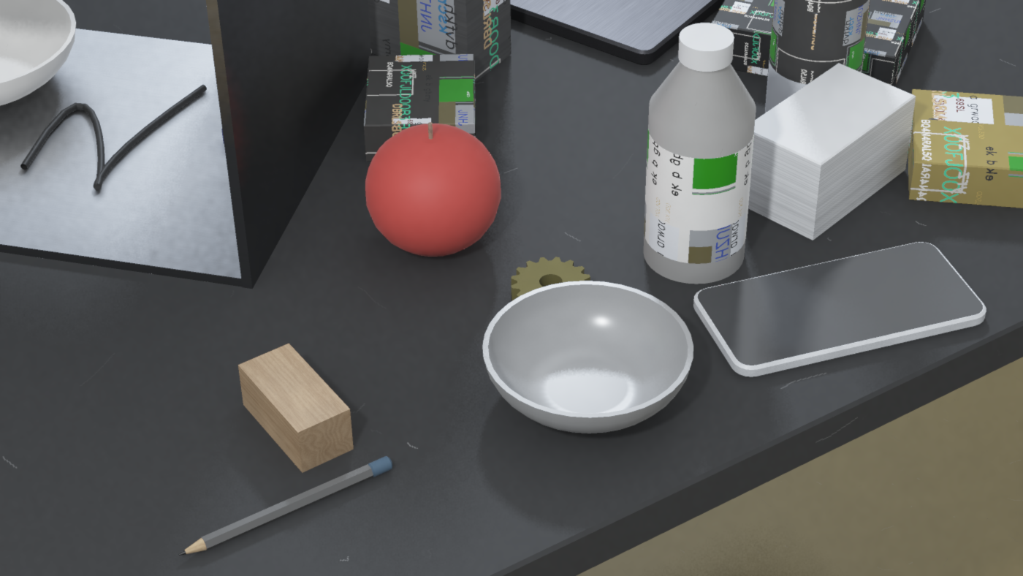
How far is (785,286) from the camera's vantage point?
1.11 meters

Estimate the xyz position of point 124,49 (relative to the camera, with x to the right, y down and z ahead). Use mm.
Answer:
(-268, -165, 1326)

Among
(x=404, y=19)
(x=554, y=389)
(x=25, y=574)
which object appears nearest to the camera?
(x=25, y=574)

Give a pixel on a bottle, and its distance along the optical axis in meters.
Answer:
(698,162), 1.071 meters

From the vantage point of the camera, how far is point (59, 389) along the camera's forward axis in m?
1.06

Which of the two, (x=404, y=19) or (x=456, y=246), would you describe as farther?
(x=404, y=19)

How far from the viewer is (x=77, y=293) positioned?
112.5cm

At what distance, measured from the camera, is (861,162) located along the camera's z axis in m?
1.16

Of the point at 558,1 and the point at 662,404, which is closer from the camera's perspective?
the point at 662,404

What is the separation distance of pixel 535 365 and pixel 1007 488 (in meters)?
0.92

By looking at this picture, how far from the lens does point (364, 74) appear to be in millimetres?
1293

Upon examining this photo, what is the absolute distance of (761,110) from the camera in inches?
49.92

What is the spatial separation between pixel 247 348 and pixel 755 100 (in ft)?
1.31

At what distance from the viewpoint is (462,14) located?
125.9 centimetres

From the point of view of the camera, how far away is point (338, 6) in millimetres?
1216

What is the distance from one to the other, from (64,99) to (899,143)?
21.56 inches

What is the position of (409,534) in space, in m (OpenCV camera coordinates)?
(-0.052, 0.125, 0.968)

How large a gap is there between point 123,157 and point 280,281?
16.5 cm
